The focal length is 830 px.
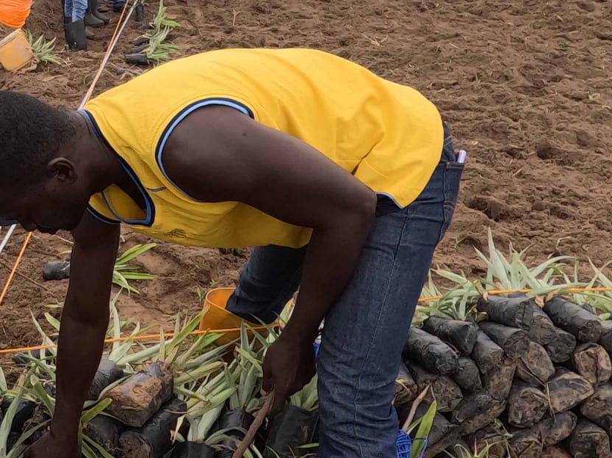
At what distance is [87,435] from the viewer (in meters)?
2.49

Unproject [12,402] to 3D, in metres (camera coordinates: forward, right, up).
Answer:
(2.46, -0.91, -0.54)

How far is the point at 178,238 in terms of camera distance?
6.69 ft

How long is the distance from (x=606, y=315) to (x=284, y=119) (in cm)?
174

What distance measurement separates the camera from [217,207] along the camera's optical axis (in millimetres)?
1870

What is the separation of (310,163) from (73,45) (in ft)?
22.4

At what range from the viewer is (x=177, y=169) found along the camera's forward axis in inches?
67.0

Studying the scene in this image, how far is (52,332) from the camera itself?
3.39m

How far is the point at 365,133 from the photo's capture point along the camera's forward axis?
2.02 m

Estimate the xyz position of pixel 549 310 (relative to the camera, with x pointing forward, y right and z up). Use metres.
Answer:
(3.09, 0.82, -0.28)

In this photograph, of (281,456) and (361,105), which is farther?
(281,456)

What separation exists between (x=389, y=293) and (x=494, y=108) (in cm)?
463

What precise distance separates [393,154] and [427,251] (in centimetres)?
26

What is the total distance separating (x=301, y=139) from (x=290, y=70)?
0.58 ft

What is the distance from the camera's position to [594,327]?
2956 mm

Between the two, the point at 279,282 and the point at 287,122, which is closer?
the point at 287,122

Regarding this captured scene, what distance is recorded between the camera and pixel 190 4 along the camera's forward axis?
954 cm

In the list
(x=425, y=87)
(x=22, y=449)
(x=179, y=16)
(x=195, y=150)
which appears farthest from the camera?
(x=179, y=16)

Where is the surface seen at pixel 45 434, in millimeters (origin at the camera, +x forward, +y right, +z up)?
(2387, -778, -621)

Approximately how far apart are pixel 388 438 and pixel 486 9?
787 centimetres

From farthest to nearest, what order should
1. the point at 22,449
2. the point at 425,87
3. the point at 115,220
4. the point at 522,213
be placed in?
the point at 425,87, the point at 522,213, the point at 22,449, the point at 115,220

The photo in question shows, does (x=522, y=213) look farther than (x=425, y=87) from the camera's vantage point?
No

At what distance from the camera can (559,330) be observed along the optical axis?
9.70ft
